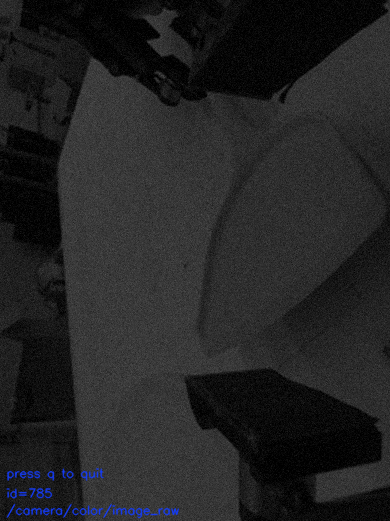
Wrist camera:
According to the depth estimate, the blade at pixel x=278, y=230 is 166 mm from the camera.
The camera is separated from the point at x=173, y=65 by 251 mm.
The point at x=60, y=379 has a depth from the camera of 2336 mm.
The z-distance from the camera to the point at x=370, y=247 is 145 mm.
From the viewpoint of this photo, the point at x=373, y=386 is 136 mm away.
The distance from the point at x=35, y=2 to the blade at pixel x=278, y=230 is 206 mm.
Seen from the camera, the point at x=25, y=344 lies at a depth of 2163 mm.
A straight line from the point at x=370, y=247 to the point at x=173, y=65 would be 181 mm long.
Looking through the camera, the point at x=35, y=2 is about 233 mm away.
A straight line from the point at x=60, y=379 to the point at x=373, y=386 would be 2475 mm long.
